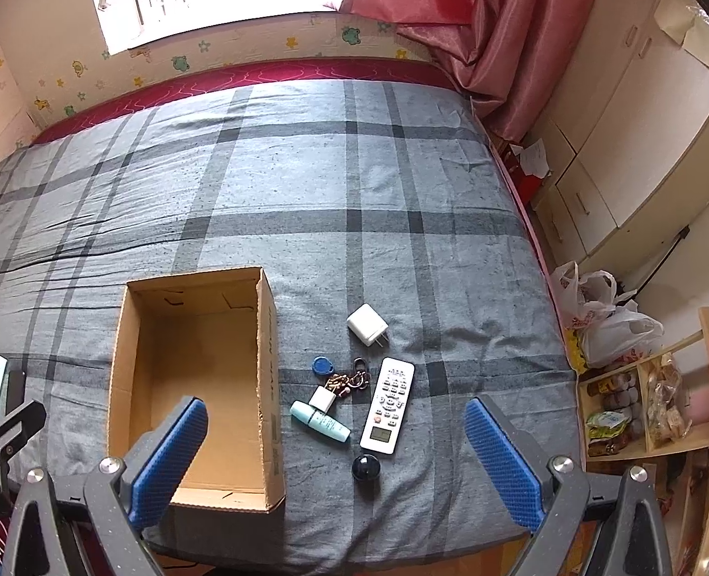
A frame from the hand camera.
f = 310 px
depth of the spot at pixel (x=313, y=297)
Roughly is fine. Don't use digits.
Fifty centimetres.
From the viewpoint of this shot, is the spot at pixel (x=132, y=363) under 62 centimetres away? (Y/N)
Y.
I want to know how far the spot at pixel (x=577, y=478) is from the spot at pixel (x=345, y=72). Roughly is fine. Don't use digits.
One hundred nineteen centimetres.
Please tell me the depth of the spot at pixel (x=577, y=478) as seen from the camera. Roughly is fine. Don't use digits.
Six centimetres.
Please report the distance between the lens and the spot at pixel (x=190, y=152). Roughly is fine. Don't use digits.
Sixty-five centimetres.
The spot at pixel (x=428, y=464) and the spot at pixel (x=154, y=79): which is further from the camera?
The spot at pixel (x=154, y=79).
